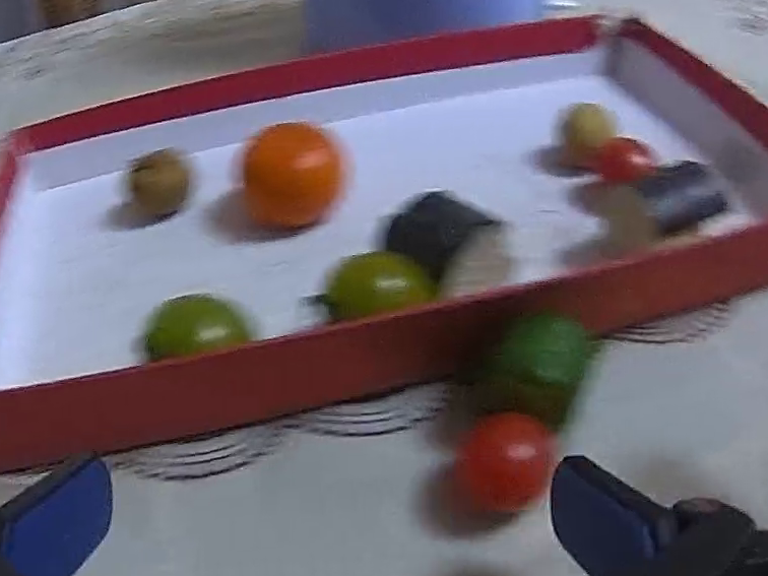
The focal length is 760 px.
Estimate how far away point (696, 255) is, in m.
0.213
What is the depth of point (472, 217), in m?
0.232
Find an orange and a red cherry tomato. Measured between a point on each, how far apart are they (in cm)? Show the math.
Orange: pixel (292, 162), depth ~ 28.1 cm
Red cherry tomato: pixel (506, 459), depth ~ 17.7 cm
Difference across the image ~ 10.5 cm
Depth difference = 28.1 - 17.7 = 10.4 cm
Straight-line distance = sqrt(difference across the image**2 + depth difference**2) = sqrt(10.5**2 + 10.4**2) = 14.8 cm
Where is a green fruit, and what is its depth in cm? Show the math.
Pixel: (195, 322)
Opposite edges: (144, 333), (241, 314)
Size in the image = sqrt((241 - 144)**2 + (333 - 314)**2) = 99 px
Real size ~ 2.8 cm
Distance = focal length * real size / size in the image = 760 * 2.8 / 99 = 21.5 cm
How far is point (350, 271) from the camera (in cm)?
21.9
